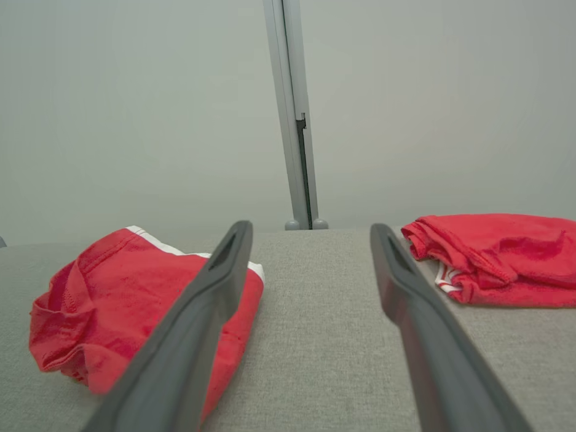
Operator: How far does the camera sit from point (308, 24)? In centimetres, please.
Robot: 56.5 centimetres
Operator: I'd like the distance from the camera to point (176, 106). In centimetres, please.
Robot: 68.7 centimetres
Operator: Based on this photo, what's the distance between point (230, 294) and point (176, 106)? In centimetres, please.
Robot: 69.9 centimetres
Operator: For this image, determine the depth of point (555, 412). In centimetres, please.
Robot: 16.8 centimetres
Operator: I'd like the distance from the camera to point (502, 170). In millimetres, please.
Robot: 603 millimetres
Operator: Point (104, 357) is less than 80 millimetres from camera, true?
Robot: no
